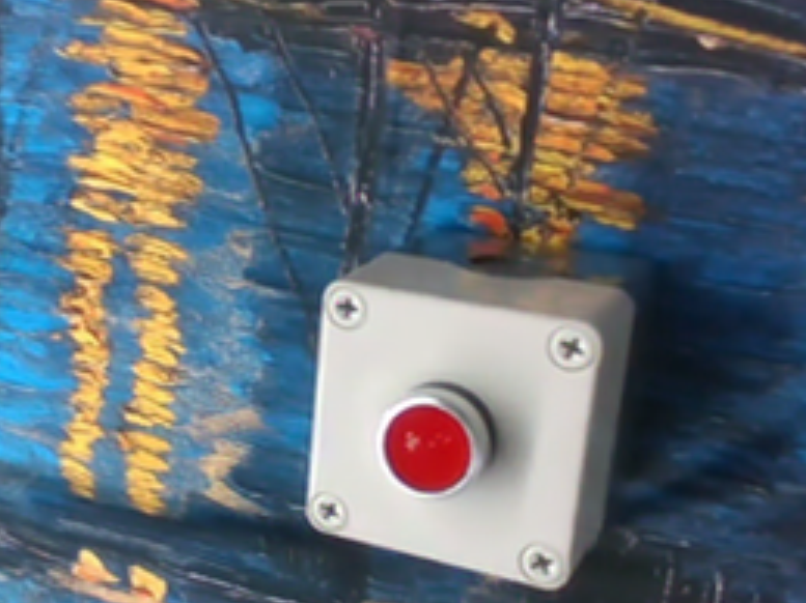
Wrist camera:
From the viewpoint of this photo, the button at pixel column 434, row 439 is 36 cm away.
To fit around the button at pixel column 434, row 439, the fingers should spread 3 cm.
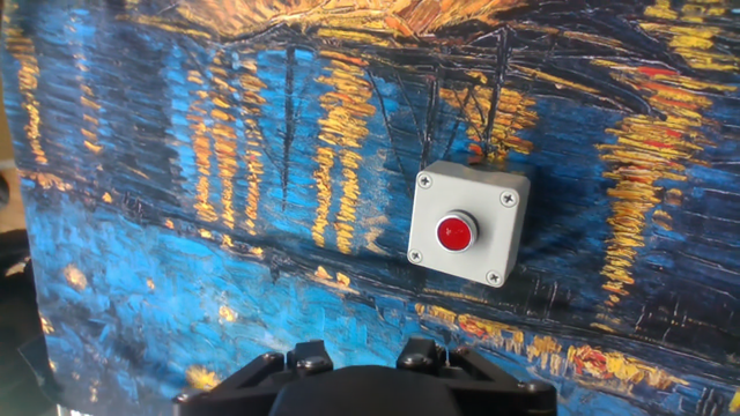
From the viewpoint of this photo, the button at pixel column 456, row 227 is 36 cm away.
